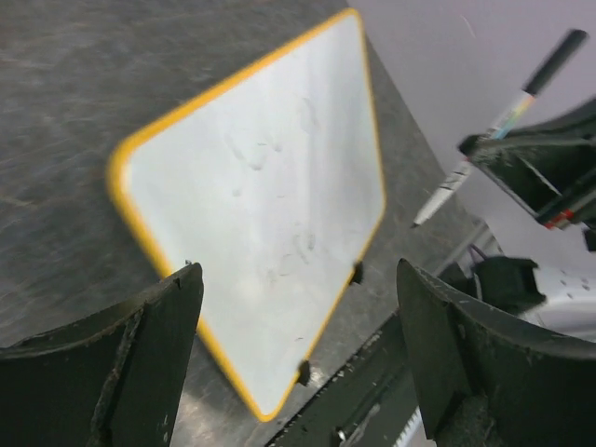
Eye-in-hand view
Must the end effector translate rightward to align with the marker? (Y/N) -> Y
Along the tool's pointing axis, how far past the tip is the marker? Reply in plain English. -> Roughly 16.2 cm ahead of the tips.
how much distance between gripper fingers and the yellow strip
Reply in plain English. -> Something like 10.6 cm.
